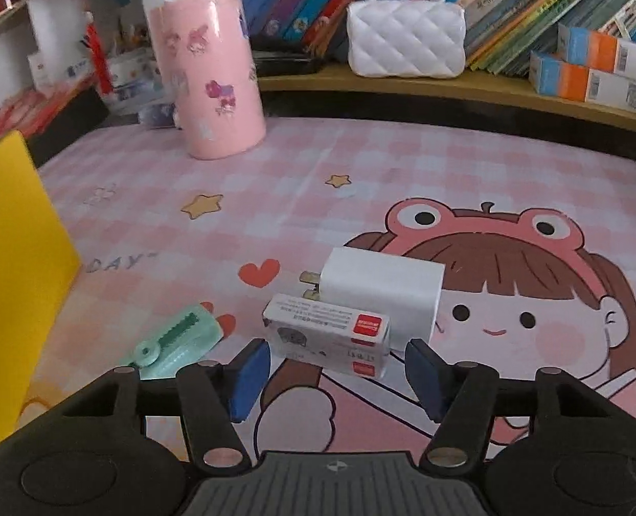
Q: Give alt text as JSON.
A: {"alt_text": "Robot gripper reaching toward a small white box on a pink cartoon desk mat, with a pink canister and a shelf of books behind"}
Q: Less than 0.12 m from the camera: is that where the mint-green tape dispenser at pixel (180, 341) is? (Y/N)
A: N
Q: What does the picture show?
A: A black two-jawed gripper with blue pads is positioned near a small white box and a white roll-like object on a desk with a pink checked cartoon mat, with books on a shelf behind.
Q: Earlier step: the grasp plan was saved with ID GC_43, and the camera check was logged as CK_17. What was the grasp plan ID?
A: The grasp plan ID was GC_43.
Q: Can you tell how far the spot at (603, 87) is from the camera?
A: 0.289 m
